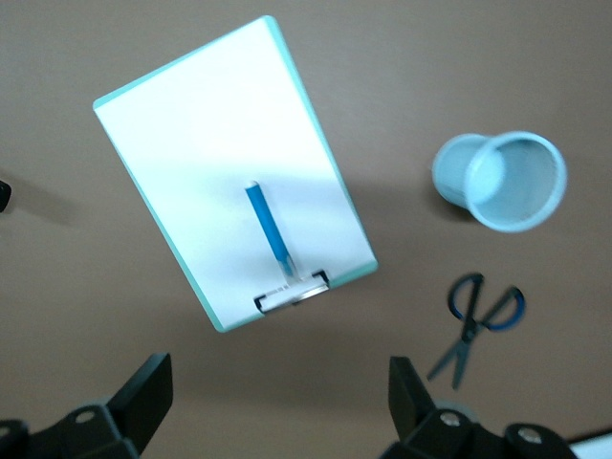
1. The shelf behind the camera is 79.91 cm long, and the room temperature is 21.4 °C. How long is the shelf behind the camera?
The shelf behind the camera is 79.91 cm long.
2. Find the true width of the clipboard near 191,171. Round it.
9 inches
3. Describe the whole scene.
A camera looks down at a plain brownish surface holding a white clipboard with a blue marker on it, a light blue mesh cup on its side and a pair of open scissors. Two black gripper fingers reach in from the bottom edge, and a small dark object is partly visible at the left edge.
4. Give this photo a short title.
Office supplies below a robot gripper
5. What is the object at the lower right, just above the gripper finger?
It is a pair of open scissors with dark handles.
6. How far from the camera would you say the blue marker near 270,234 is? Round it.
17 inches
